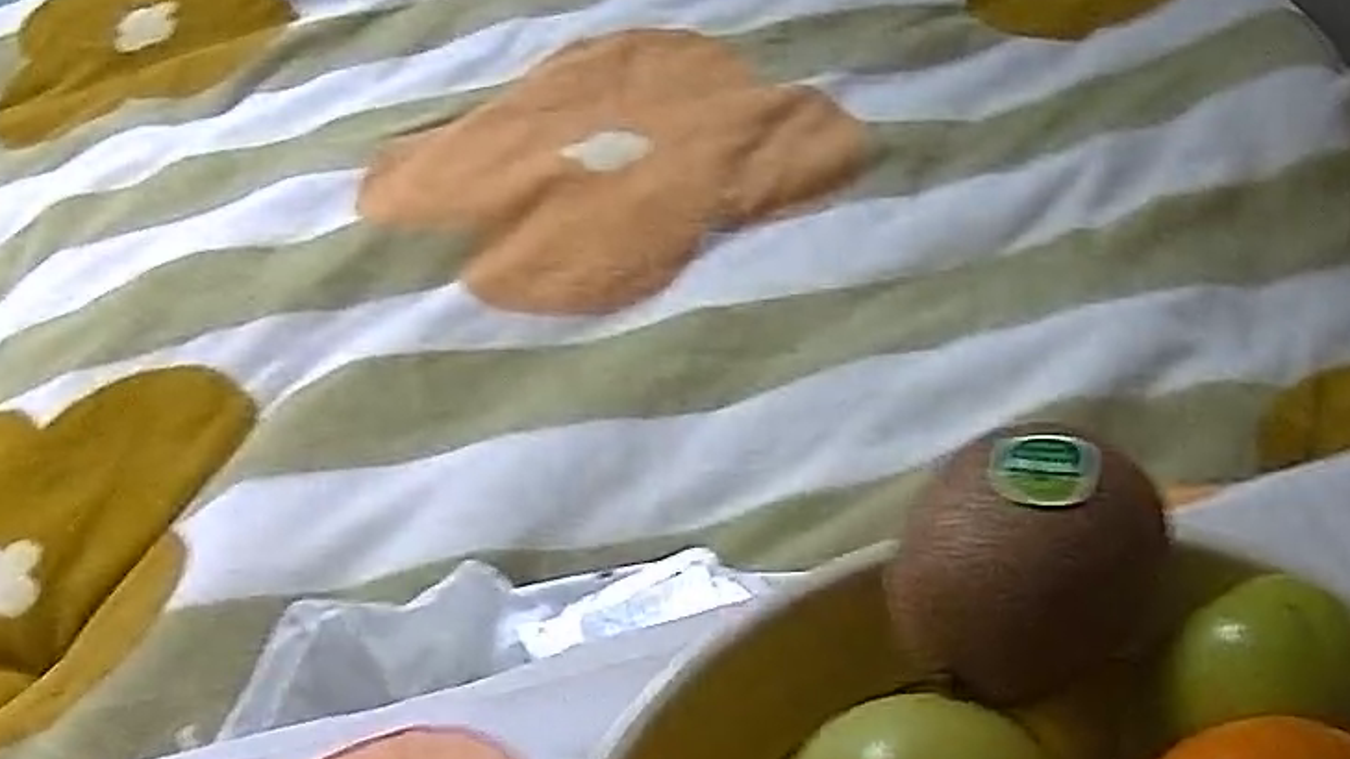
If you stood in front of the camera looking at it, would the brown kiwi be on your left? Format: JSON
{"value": "yes"}
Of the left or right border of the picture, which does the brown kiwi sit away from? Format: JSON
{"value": "left"}
